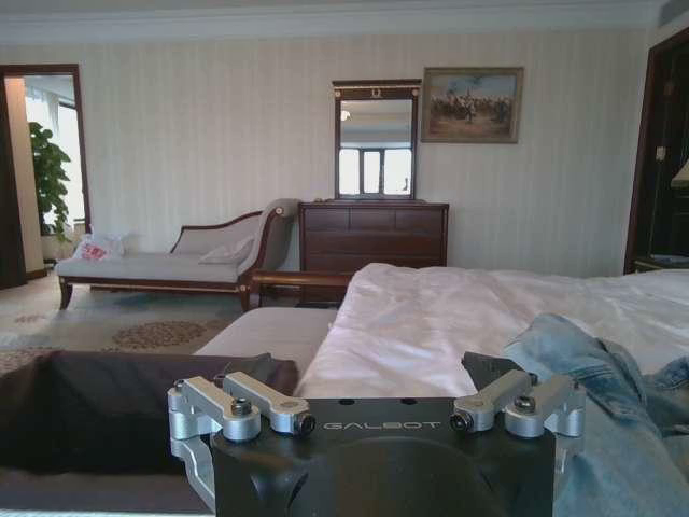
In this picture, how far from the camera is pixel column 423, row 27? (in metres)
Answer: 3.495
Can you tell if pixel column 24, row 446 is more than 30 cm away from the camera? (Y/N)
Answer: Y
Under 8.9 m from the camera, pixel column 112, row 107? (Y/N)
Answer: Y
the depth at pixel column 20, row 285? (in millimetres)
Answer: 4044
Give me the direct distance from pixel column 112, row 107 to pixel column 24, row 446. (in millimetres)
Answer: 3893
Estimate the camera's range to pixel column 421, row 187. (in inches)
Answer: 145.3
